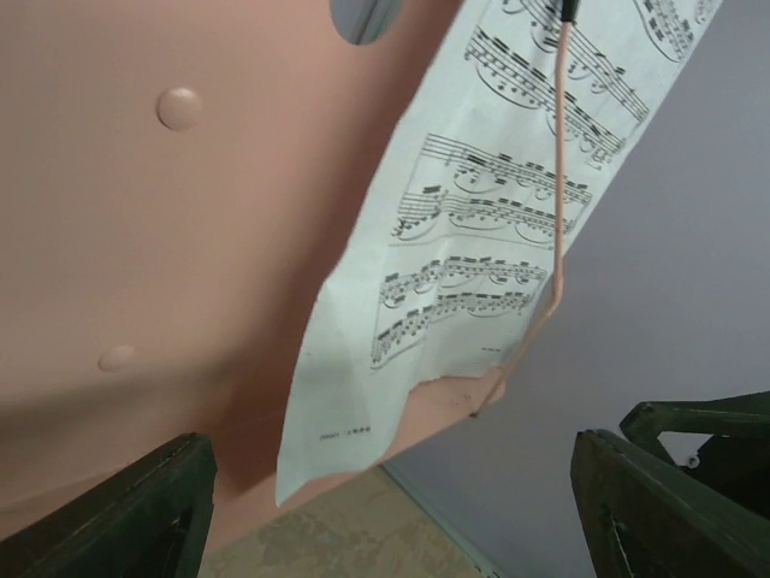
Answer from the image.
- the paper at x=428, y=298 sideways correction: right: 1.4 centimetres
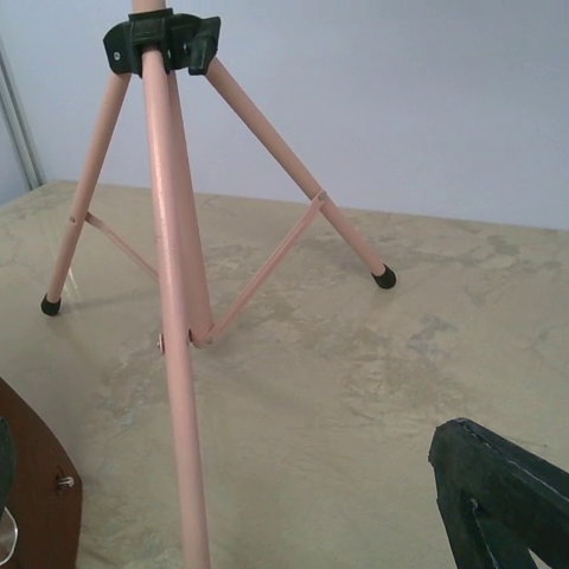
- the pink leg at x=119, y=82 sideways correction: left: 6.6 centimetres
